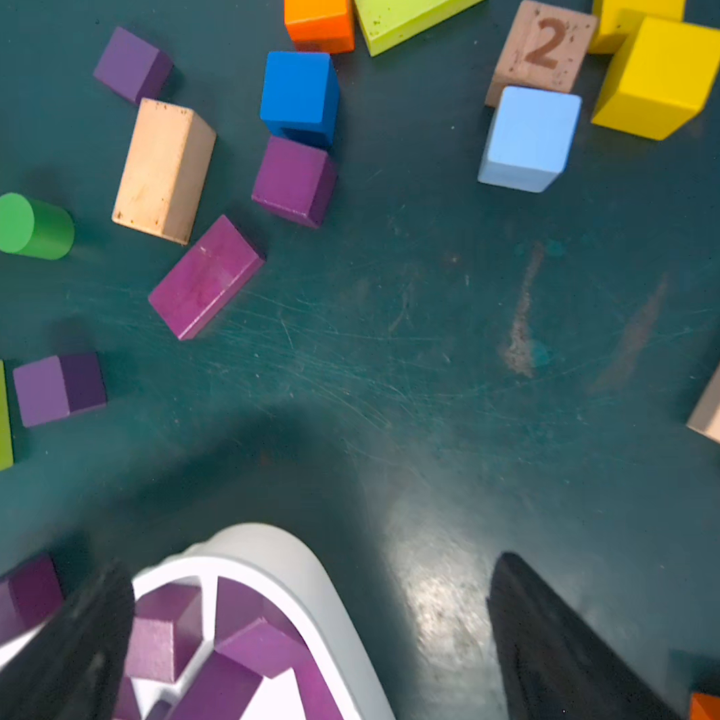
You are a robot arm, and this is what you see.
Q: How far does the camera sit from the purple brick at (221, 262)? A rough figure will do.
A: 228 millimetres
Q: Find the true width of the purple brick at (221, 262). A rough figure will do.
A: 31 millimetres
Q: Sanity check: how long is the purple brick at (221, 262) really? A rough figure will do.
A: 57 millimetres
